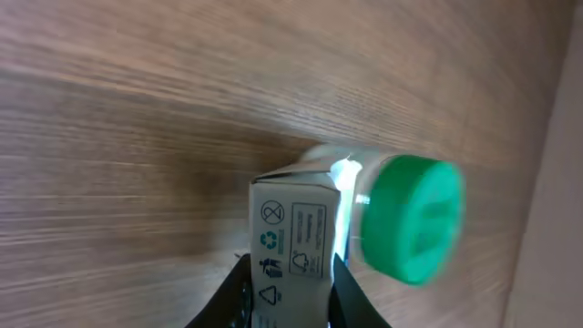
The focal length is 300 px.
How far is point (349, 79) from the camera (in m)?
0.22
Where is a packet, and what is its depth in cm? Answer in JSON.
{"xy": [293, 239], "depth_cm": 7.7}
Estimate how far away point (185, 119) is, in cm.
15.0
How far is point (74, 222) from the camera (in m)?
0.13
